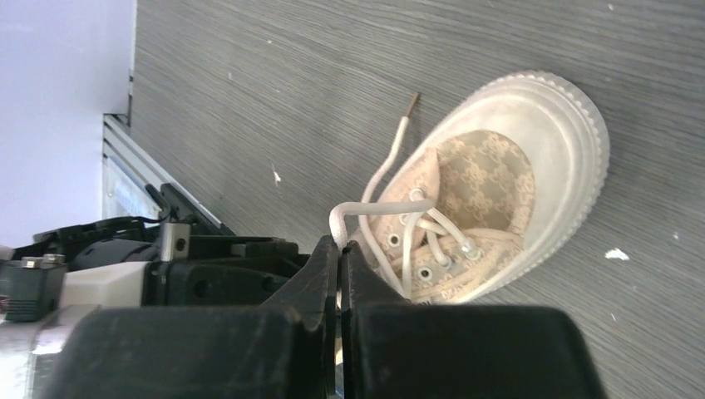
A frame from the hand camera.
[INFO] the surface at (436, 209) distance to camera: 20.2 cm
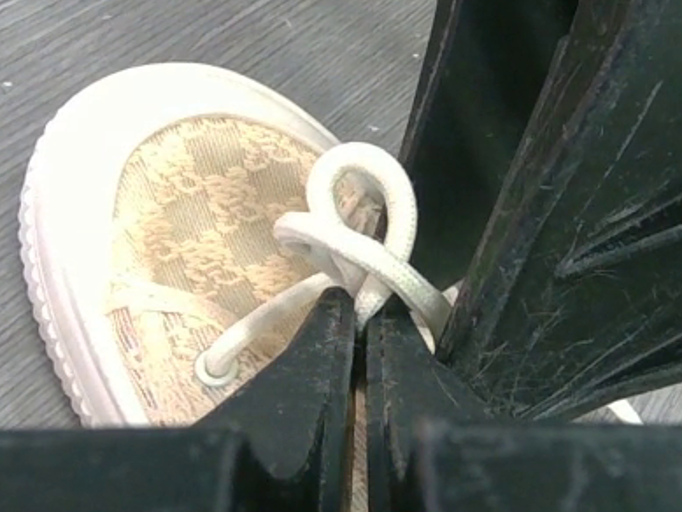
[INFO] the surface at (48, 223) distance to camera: 17.7 cm
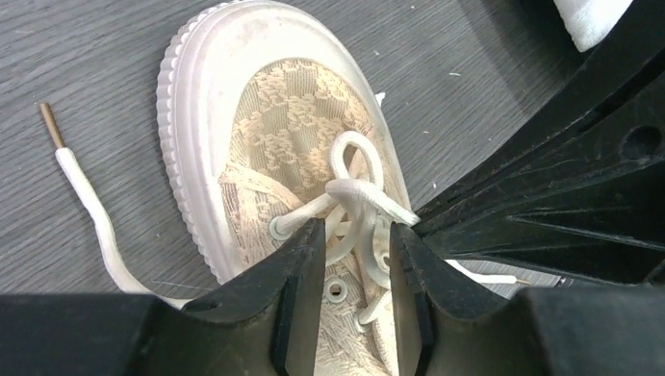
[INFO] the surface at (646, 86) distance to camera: 10.1 cm
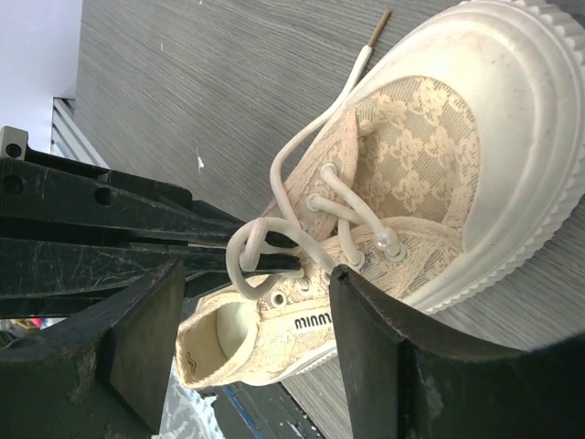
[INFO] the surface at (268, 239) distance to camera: 17.5 cm
